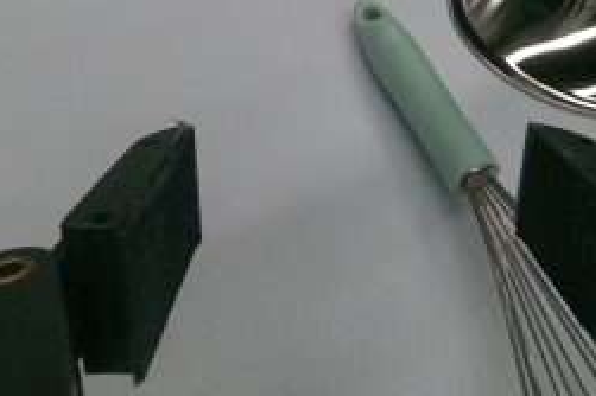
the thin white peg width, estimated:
no thin white peg visible
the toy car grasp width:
no toy car in this image
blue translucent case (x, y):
blue translucent case not visible
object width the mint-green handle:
2.4 centimetres
